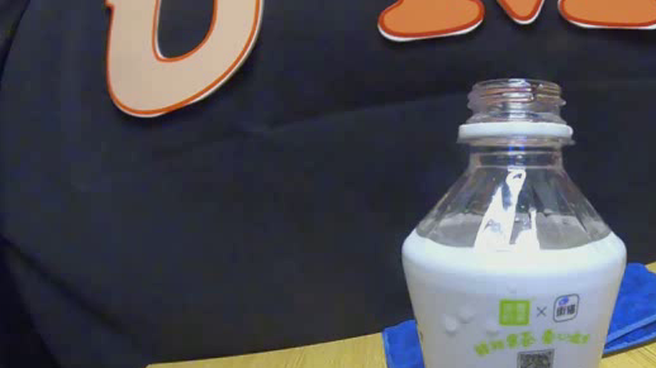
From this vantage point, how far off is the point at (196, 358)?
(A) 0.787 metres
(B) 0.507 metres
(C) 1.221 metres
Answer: (B) 0.507 metres
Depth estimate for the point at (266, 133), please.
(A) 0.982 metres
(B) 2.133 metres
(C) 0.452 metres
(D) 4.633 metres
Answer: (C) 0.452 metres
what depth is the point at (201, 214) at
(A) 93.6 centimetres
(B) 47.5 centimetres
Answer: (B) 47.5 centimetres
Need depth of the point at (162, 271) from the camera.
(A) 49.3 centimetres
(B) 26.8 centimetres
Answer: (A) 49.3 centimetres
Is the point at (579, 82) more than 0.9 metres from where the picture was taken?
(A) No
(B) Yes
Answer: (A) No
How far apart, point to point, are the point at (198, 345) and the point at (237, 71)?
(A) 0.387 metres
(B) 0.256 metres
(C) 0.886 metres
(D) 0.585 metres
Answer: (A) 0.387 metres
